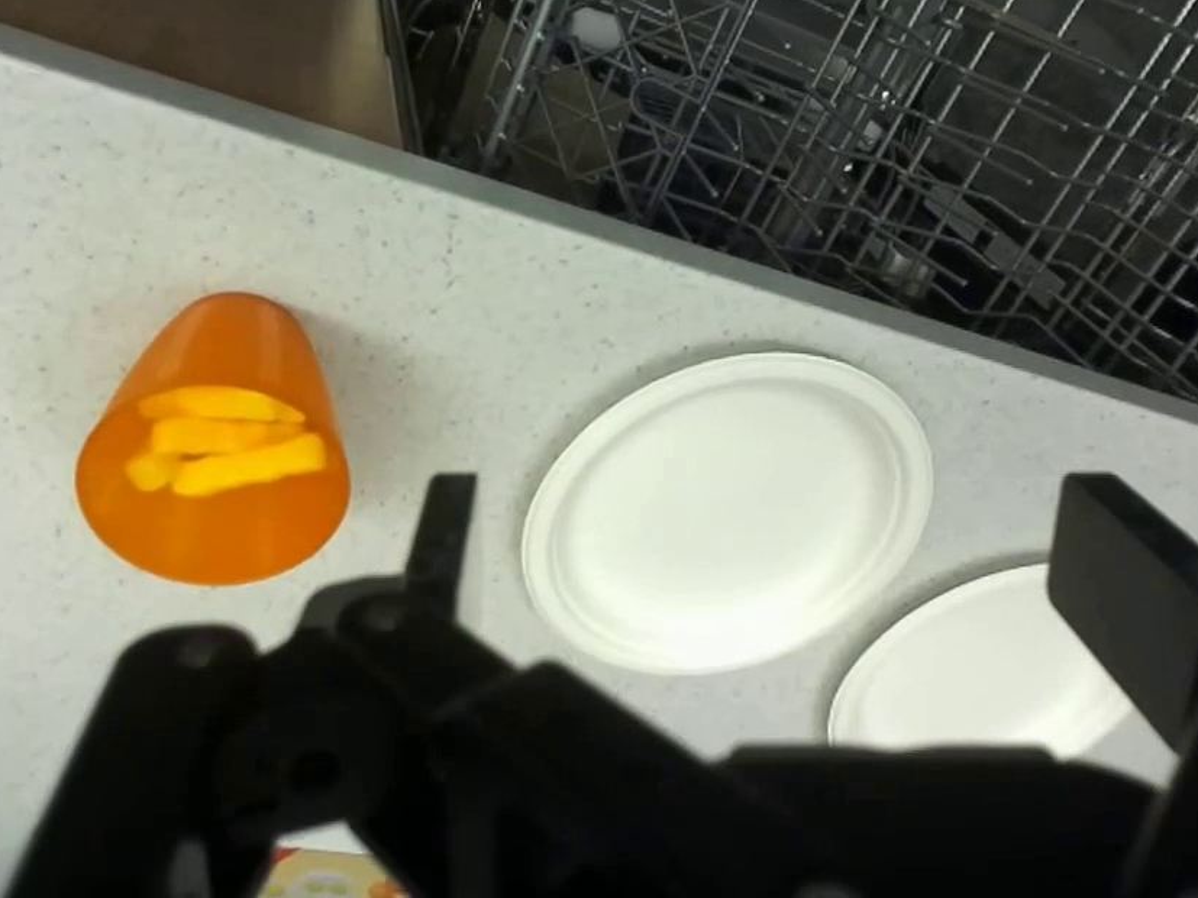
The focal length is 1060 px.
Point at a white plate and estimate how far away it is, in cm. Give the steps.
Pixel: (730, 497)
Opposite edges: (538, 608), (914, 420)
Size in the image = sqrt((914 - 538)**2 + (608 - 420)**2) = 420 px
Real size ~ 18.2 cm
Depth = focal length * real size / size in the image = 1060 * 18.2 / 420 = 45.9 cm
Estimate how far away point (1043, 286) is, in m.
0.83
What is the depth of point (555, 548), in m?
0.46
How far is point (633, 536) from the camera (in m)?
0.47
